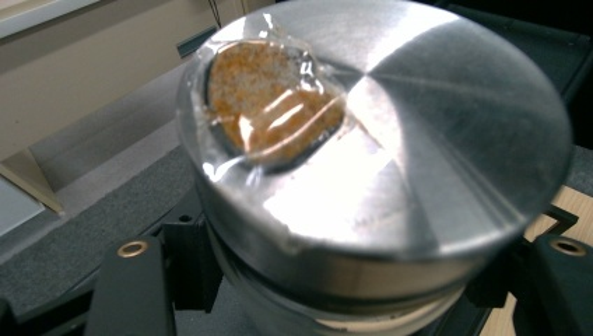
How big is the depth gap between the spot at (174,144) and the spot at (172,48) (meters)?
0.26

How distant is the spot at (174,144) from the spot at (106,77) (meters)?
0.45

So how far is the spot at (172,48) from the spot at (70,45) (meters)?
0.36

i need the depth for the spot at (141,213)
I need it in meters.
1.27

